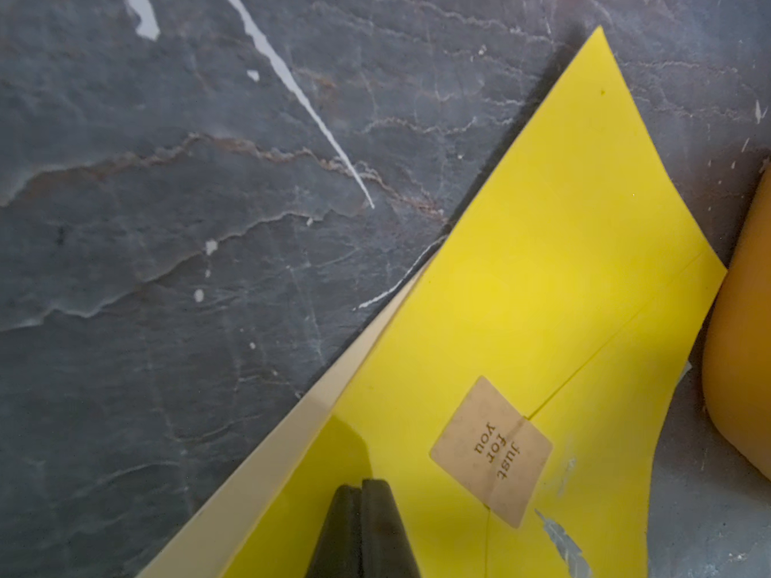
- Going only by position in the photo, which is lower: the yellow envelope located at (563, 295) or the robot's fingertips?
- the robot's fingertips
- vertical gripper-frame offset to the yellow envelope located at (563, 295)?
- 30mm up
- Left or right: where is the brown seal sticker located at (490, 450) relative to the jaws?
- right
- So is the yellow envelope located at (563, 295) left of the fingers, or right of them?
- right
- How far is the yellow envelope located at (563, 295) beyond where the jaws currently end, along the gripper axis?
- 50mm
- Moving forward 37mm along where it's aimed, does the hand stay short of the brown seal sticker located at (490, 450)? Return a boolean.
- false
